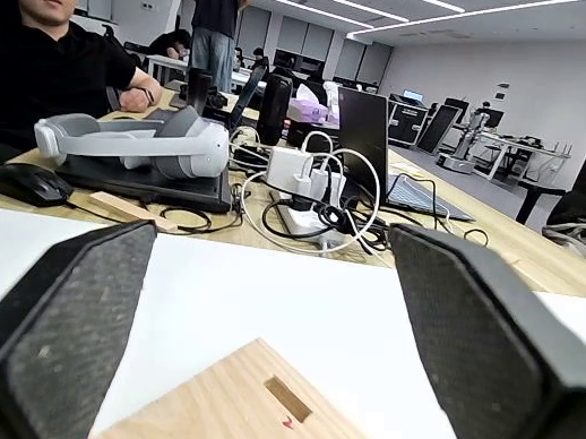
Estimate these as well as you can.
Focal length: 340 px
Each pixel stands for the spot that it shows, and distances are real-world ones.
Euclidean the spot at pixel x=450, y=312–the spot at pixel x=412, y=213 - 801 millimeters
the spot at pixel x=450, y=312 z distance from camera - 70 millimeters
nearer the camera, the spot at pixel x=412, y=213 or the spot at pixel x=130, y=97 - The spot at pixel x=412, y=213
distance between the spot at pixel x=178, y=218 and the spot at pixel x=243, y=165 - 346 millimeters
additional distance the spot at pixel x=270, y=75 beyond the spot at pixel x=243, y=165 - 288 millimeters
